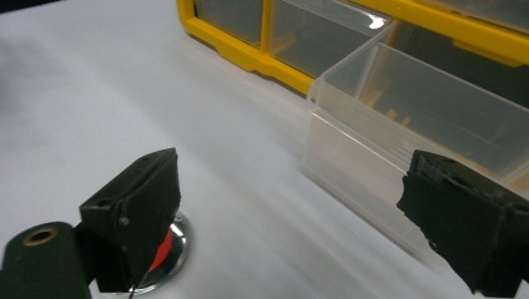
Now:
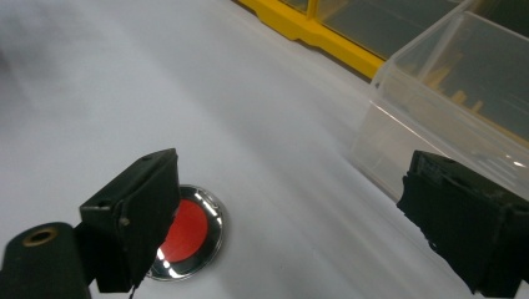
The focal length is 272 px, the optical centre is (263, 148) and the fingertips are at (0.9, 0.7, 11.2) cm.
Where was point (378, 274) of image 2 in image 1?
[336, 273]
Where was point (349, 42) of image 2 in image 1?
[299, 72]
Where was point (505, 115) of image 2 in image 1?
[428, 127]
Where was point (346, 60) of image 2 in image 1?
[297, 87]
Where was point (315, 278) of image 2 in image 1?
[277, 280]
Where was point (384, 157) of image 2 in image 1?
[335, 168]
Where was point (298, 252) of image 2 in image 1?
[260, 257]
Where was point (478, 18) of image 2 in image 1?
[391, 48]
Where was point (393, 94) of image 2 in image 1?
[333, 109]
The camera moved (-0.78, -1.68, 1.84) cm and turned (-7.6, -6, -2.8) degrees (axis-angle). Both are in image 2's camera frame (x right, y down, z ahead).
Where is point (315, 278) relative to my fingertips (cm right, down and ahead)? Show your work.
Match in image 1: (277, 280)
Lens distortion: small
With the camera's turn undone = (277, 280) rotated by (7.6, 6, 2.8) degrees = (299, 240)
Parallax in y = 240 - 278 = -38 px
Pixels from centre = 240 - 148 = 92 px
Depth = (focal length * move down - pixels from centre * move ahead) / parallax = (272 * (-1.68) - 92 * 1.84) / (-38) = (-456.96 - 169.28) / (-38) = -626.24 / (-38) = 16.5 cm
Right of the camera = (x - centre x) * depth / focal length = (315 - 263) * 16.5 / 272 = 3.2 cm
Down from the camera = (y - centre y) * depth / focal length = (278 - 148) * 16.5 / 272 = 7.9 cm
From the fingertips = (right, down, depth) - fingertips = (3.2, 7.9, 16.5) - (0.9, 0.7, 11.2) = (2.3, 7.2, 5.3) cm
If I closed now, would that point be between the fingertips? no
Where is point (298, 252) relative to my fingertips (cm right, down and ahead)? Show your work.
Match in image 1: (260, 257)
Lens distortion: small
With the camera's turn undone = (260, 257) rotated by (7.6, 6, 2.8) degrees = (284, 218)
Parallax in y = 218 - 252 = -34 px
Pixels from centre = 218 - 148 = 70 px
Depth = (focal length * move down - pixels from centre * move ahead) / parallax = (272 * (-1.68) - 70 * 1.84) / (-34) = (-456.96 - 128.8) / (-34) = -585.76 / (-34) = 17.2 cm
Right of the camera = (x - centre x) * depth / focal length = (298 - 263) * 17.2 / 272 = 2.2 cm
Down from the camera = (y - centre y) * depth / focal length = (252 - 148) * 17.2 / 272 = 6.6 cm
From the fingertips = (right, down, depth) - fingertips = (2.2, 6.6, 17.2) - (0.9, 0.7, 11.2) = (1.3, 5.9, 6.0) cm
If I closed now, would that point be between the fingertips? no
